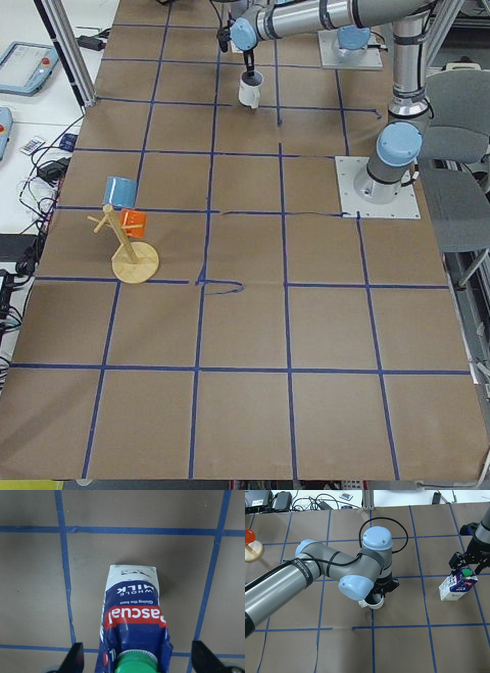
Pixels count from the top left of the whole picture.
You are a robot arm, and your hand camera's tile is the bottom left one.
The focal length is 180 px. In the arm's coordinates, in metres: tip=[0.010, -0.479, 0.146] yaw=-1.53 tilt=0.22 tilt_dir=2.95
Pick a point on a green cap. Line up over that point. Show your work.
Green cap: pixel (136, 662)
Where the gripper would land: (134, 587)
Offset right in the image ≈ -0.001 m
Offset up in the image ≈ 0.016 m (as if seen from straight overhead; perspective puts the point's pixel below the landing spot)
Image right, in the arm's axes = (cos(yaw), sin(yaw)) = (cos(-1.53), sin(-1.53)) = (0.041, -0.999)
Image up, in the arm's axes = (-sin(yaw), cos(yaw)) = (0.999, 0.041)
Move = offset right × image right + offset up × image up = -0.001 × (0.041, -0.999) + 0.016 × (0.999, 0.041) = (0.016, 0.002) m
Goal = tip + move = (0.010, -0.479) + (0.016, 0.002) = (0.026, -0.477) m
Distance to move = √(0.016² + 0.002²) = 0.016 m
Lined up already (within 0.02 m)? 0.016 < 0.02, so yes
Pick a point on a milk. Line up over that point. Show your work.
Milk: pixel (132, 604)
Where the gripper would land: (134, 587)
Offset right in the image ≈ -0.004 m
Offset up in the image ≈ 0.043 m (as if seen from straight overhead; perspective puts the point's pixel below the landing spot)
Image right, in the arm's axes = (cos(yaw), sin(yaw)) = (cos(-1.53), sin(-1.53)) = (0.041, -0.999)
Image up, in the arm's axes = (-sin(yaw), cos(yaw)) = (0.999, 0.041)
Move = offset right × image right + offset up × image up = -0.004 × (0.041, -0.999) + 0.043 × (0.999, 0.041) = (0.043, 0.006) m
Goal = tip + move = (0.010, -0.479) + (0.043, 0.006) = (0.053, -0.473) m
Distance to move = √(0.043² + 0.006²) = 0.043 m
Lined up already (within 0.02 m)? 0.043 ≥ 0.02, so no
